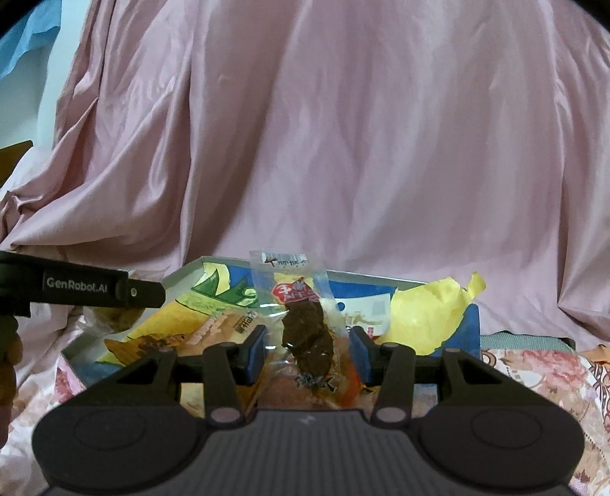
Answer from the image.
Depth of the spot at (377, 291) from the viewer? 30.3cm
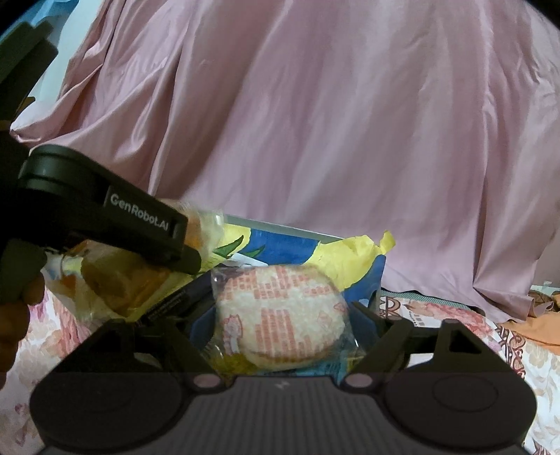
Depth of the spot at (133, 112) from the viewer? 33.4cm
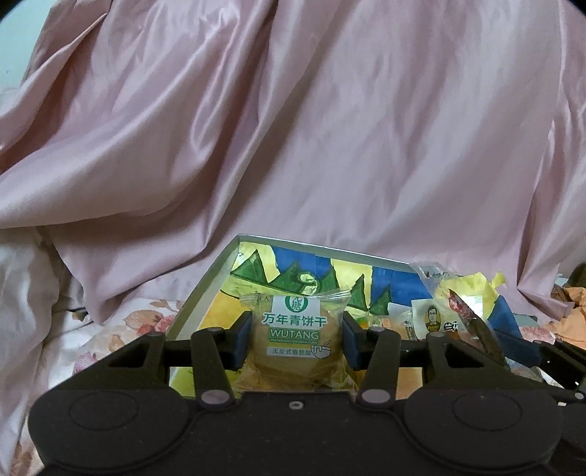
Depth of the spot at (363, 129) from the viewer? 35.1cm
